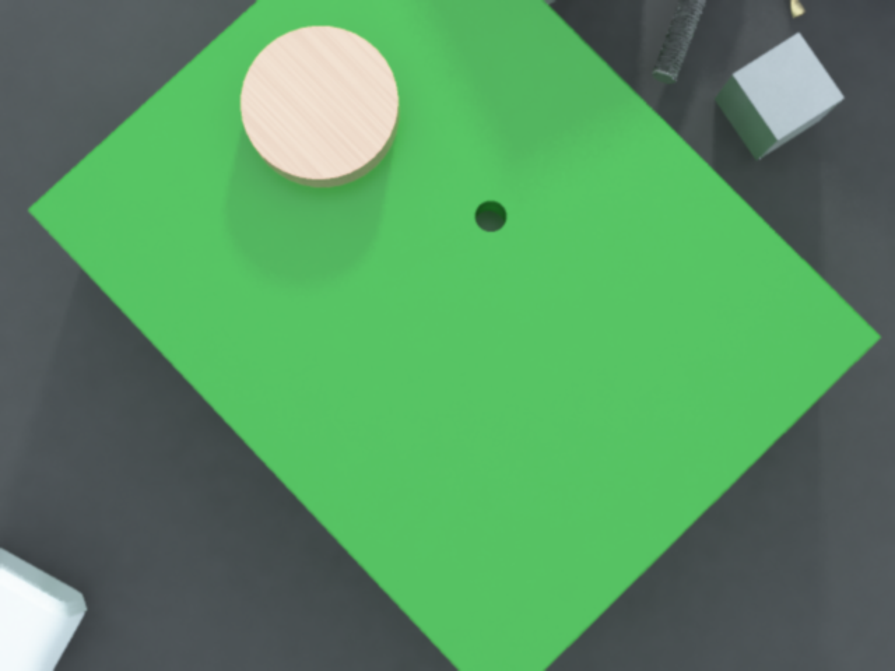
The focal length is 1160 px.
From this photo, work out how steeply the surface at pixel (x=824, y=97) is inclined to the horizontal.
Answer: 0°
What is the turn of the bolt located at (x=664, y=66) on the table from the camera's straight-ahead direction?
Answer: 21°
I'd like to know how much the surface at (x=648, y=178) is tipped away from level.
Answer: 0°
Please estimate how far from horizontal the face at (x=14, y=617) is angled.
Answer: 0°
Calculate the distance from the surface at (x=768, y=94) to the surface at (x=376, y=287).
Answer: 5.2 inches
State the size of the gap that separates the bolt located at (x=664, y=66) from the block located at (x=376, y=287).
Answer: 0.9 inches
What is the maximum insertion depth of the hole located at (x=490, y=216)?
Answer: 0.5 inches
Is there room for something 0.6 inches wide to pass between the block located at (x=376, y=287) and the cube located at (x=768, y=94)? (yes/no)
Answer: yes
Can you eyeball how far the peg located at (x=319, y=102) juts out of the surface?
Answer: 0.4 inches
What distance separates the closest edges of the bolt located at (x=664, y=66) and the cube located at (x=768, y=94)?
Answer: 0.5 inches
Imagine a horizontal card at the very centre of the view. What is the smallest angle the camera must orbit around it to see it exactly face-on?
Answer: 6°
